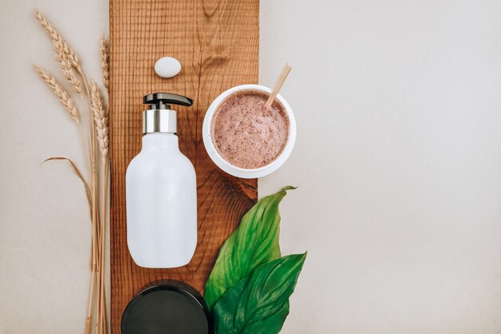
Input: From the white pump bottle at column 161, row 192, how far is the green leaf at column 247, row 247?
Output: 11.4cm or so.
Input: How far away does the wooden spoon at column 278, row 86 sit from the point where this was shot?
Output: 42.0cm or so.
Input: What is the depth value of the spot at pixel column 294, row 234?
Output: The camera is 54.0cm from the spot at pixel column 294, row 234.
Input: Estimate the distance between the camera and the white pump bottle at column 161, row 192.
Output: The depth is 43.3cm.
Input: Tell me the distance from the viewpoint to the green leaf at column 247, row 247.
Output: Approximately 47.6cm.
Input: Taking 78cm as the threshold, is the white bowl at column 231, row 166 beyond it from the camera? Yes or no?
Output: No.
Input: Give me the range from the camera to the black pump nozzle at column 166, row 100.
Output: I'd say 43.7cm.
